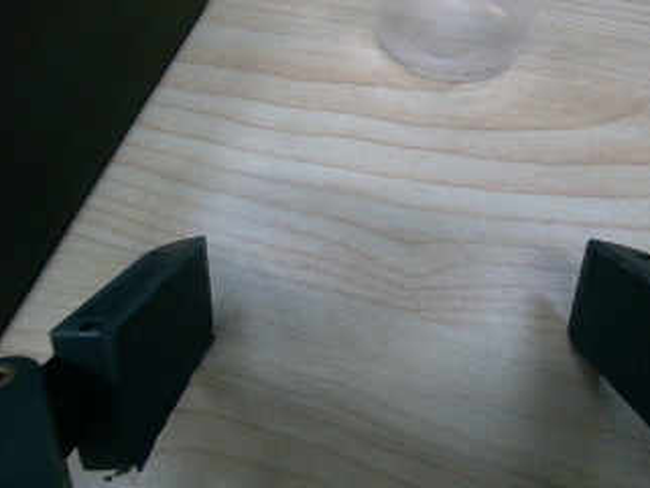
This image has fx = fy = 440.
In this picture, how far from the camera is the spot at (561,401)? Depth: 9.1 centimetres.
please estimate depth for the spot at (476,165) It's 11.9 centimetres away.
Range to the spot at (608,114)? I'd estimate 12.5 centimetres.
Work out how far the spot at (486,238) is from the camera's viewpoint. Estimated at 10.9 centimetres.
So how far away from us is the spot at (74,281) in this picture? Approximately 11.0 centimetres.
